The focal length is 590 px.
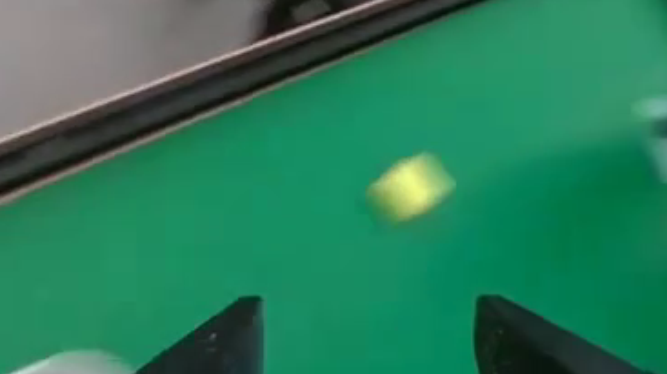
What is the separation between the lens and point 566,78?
18.31 inches

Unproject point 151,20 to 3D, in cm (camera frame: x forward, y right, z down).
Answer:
(129.1, -39.7, -36.0)

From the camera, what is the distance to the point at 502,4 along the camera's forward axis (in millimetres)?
468

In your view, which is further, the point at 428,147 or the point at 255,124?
the point at 428,147

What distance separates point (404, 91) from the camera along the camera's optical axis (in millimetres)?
407

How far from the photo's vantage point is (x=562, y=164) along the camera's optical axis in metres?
0.435

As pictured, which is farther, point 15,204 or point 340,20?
point 340,20

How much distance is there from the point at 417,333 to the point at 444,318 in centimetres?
2.2

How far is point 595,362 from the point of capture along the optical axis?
7.6cm

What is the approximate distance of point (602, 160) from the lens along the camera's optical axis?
0.450m

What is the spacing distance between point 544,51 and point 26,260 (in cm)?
39.0

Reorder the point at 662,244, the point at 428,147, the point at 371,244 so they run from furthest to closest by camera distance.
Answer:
the point at 662,244 → the point at 428,147 → the point at 371,244

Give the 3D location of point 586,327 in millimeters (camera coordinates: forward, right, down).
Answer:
(394, 170, 95)

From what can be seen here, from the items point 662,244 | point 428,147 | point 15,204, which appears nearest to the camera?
point 15,204

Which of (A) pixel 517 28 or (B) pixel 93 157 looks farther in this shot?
(A) pixel 517 28

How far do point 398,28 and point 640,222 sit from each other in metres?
0.231

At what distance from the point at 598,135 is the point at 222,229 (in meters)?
0.301

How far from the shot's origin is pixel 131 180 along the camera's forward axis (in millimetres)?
321

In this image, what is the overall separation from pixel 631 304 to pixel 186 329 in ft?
1.013

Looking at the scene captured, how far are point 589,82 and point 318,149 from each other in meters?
0.241

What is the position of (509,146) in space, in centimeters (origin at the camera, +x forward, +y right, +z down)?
(42.3, 12.4, -2.8)

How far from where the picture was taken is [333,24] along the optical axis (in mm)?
393

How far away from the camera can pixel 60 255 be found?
29.4 cm
